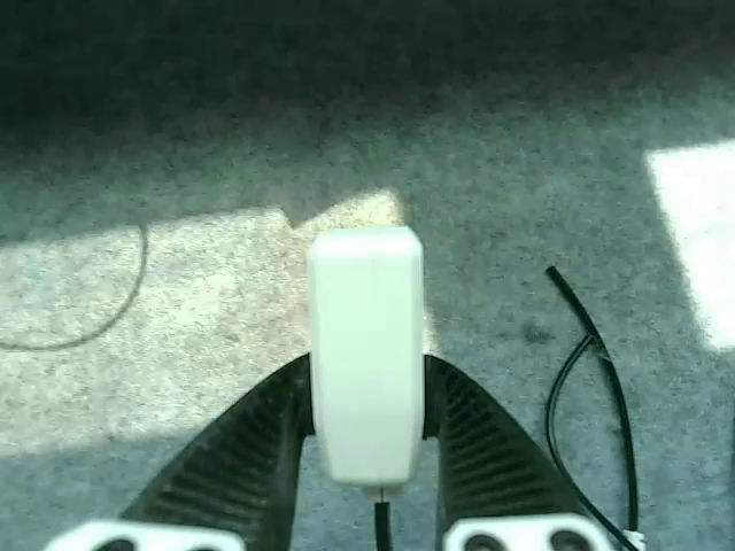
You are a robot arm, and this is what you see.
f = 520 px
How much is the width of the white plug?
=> about 2.3cm
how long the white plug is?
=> about 5.6cm
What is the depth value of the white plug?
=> about 10.8cm
